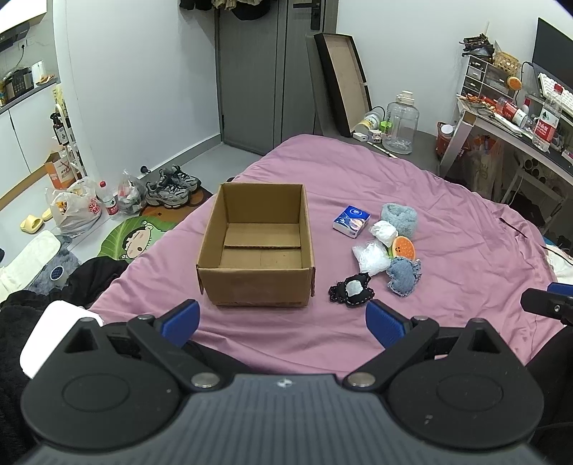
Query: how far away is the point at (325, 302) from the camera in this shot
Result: ~0.403 meters
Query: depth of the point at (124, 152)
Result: ~1.185 meters
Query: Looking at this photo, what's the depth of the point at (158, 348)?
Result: ~0.071 meters
